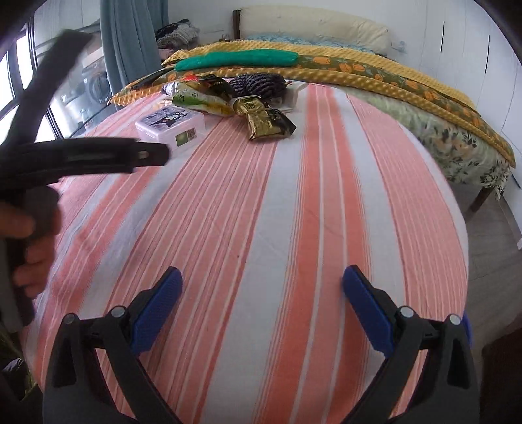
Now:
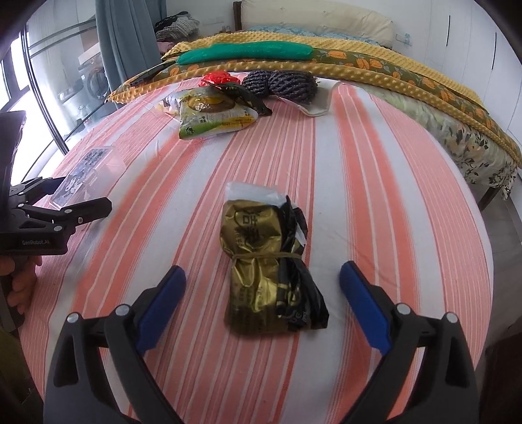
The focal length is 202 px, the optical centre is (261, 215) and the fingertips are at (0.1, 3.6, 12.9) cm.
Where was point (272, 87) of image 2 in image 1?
[247, 87]
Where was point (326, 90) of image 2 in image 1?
[292, 90]
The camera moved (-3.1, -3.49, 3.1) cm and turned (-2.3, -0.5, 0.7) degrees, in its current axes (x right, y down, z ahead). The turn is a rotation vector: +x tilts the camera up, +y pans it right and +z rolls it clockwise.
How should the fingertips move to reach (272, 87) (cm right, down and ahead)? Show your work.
Same point in image 1: (247, 87)
Lens distortion: too large to triangulate
Estimated depth: about 22.1 cm
Right of the camera: about 1.5 cm
Down from the camera: about -16.4 cm
From the fingertips = (right, down, depth) - fingertips = (1.5, -16.4, 22.1) - (0.1, 3.6, 12.9) = (1.4, -20.0, 9.2) cm
Between the fingers? no
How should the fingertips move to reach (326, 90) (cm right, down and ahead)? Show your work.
Same point in image 1: (292, 90)
Lens distortion: too large to triangulate
Estimated depth: about 20.4 cm
Right of the camera: about 8.0 cm
Down from the camera: about -15.3 cm
From the fingertips = (right, down, depth) - fingertips = (8.0, -15.3, 20.4) - (0.1, 3.6, 12.9) = (7.9, -18.9, 7.5) cm
Between the fingers? no
